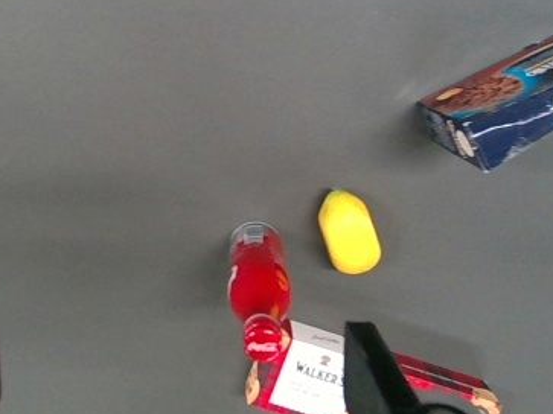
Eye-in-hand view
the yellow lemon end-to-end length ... 3.2 in
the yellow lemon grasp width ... 1.8 in
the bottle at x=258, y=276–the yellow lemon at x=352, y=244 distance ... 4.5 in
